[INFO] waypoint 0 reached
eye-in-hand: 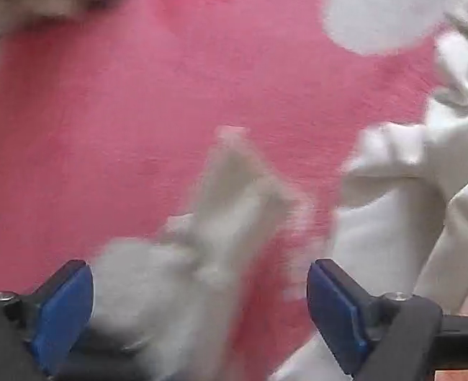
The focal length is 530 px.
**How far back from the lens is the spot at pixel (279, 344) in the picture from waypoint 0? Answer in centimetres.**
26.9

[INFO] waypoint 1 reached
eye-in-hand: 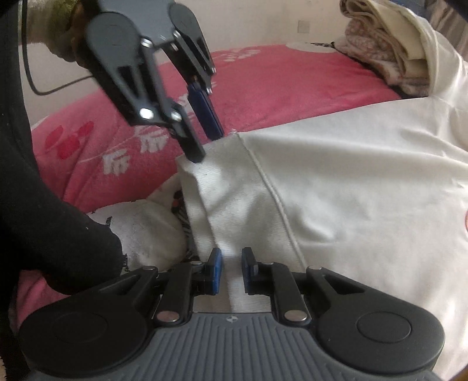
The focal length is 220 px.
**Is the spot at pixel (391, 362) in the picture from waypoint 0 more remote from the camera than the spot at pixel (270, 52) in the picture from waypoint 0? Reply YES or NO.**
NO

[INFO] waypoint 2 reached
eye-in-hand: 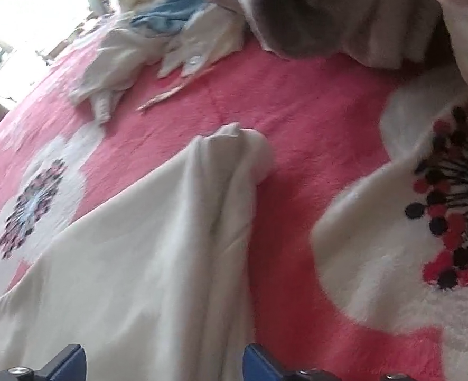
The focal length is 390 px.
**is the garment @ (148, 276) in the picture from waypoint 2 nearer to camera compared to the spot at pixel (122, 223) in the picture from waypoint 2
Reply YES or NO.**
YES

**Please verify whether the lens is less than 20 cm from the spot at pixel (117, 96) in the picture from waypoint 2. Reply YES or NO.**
NO

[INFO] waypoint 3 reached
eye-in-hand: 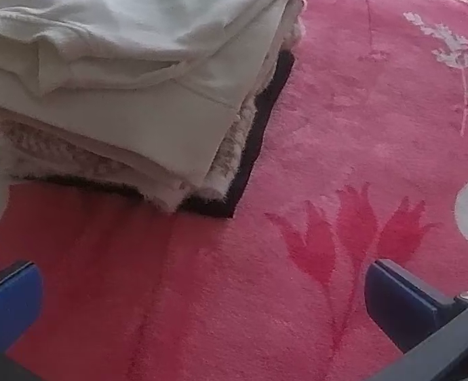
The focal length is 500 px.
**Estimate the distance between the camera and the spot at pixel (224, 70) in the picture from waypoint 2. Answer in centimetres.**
36.0

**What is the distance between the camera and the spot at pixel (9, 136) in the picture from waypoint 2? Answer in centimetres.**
67.9

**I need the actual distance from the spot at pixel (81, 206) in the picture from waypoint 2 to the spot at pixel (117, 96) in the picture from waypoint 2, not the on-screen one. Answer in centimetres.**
16.8

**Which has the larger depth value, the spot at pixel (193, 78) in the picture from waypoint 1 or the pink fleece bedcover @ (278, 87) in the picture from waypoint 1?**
pink fleece bedcover @ (278, 87) in the picture from waypoint 1

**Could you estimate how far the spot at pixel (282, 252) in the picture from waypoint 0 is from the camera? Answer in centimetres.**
28.7

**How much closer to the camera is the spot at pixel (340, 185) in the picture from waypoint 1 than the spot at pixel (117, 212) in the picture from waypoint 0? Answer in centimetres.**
18.4

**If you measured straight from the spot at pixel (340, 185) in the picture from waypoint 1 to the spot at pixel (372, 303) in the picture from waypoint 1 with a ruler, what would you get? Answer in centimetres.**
13.4

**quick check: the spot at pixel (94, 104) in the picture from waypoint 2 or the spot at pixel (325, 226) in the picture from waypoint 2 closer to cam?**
spot at pixel (325, 226) in the picture from waypoint 2

